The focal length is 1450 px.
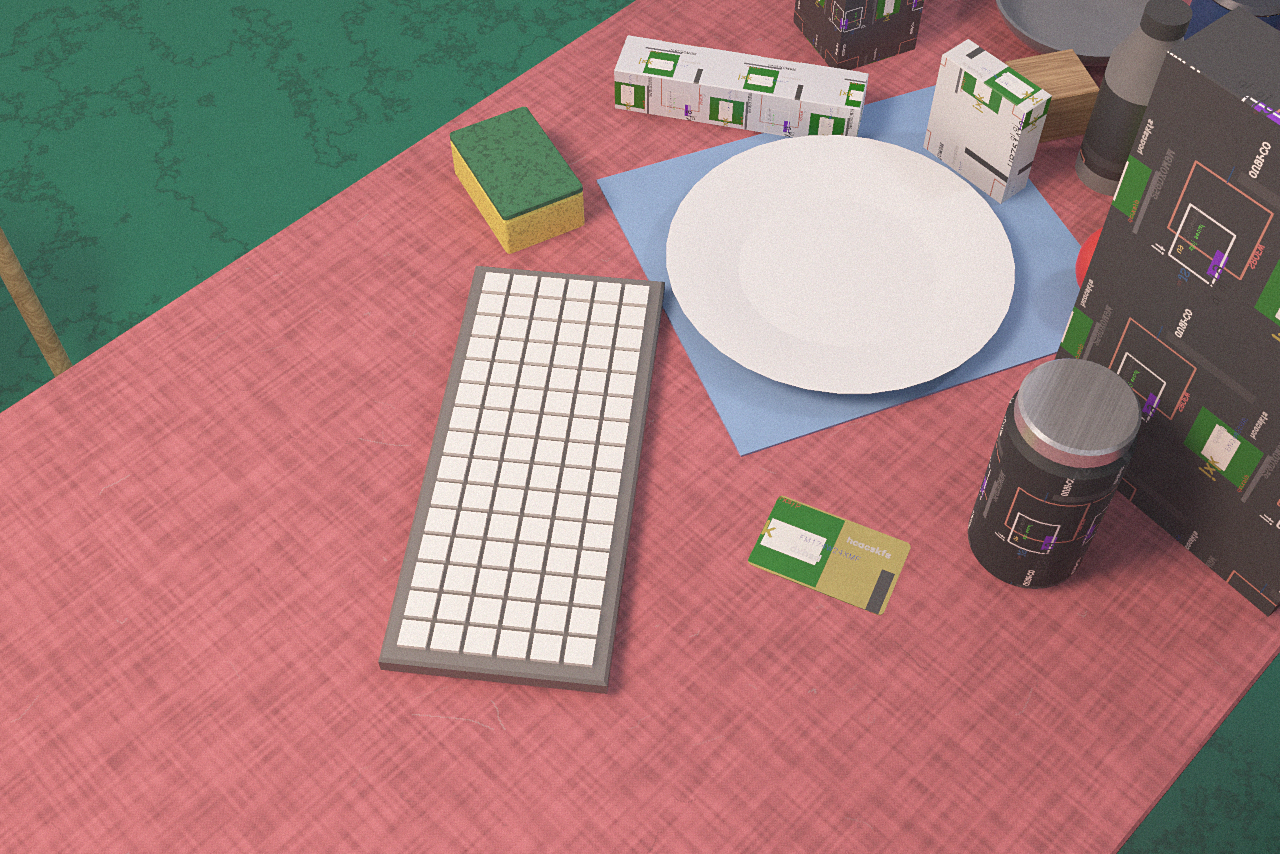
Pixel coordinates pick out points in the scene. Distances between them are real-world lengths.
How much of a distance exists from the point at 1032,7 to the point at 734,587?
58.8 centimetres

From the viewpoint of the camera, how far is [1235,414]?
2.563ft

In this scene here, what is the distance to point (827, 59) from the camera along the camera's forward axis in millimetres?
1129

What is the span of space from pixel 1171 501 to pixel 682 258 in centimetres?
35.2

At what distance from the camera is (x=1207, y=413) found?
798 millimetres

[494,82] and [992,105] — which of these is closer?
[992,105]

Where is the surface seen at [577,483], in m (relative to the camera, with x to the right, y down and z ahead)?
(-0.038, 0.034, 0.882)

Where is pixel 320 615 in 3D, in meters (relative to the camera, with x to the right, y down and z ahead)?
(-0.187, 0.111, 0.851)

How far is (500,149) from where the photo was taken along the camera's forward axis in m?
1.022

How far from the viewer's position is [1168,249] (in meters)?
0.757

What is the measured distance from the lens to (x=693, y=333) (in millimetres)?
972

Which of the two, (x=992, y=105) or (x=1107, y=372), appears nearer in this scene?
(x=1107, y=372)

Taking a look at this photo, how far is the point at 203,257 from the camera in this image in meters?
2.276

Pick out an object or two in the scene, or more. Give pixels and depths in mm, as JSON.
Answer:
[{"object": "box", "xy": [738, 89], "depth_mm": 1057}, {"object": "bottle", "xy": [1128, 93], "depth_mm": 977}]

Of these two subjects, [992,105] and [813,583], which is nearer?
[813,583]

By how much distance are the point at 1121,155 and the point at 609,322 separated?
0.382m

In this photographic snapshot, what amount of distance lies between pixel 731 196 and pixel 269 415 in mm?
354

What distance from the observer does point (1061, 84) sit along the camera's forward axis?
105.4cm
